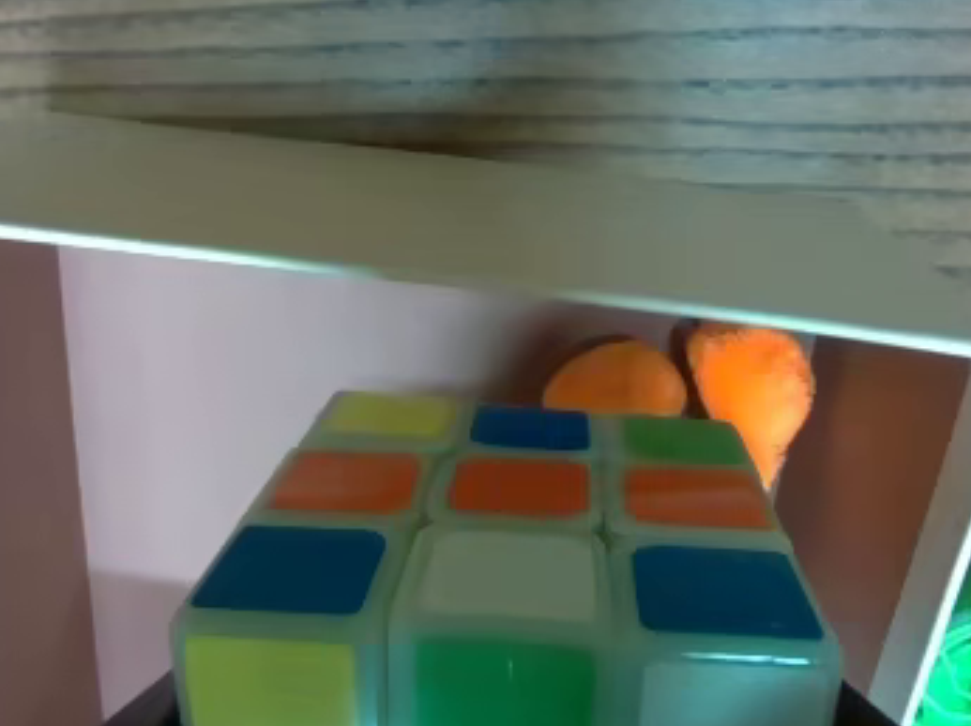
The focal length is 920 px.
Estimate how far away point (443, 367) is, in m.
0.231
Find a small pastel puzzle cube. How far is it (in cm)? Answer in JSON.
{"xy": [280, 623], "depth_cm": 7.2}
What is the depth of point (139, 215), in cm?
13.4
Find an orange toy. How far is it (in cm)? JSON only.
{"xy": [747, 358], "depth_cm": 19.1}
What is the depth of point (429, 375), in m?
0.233
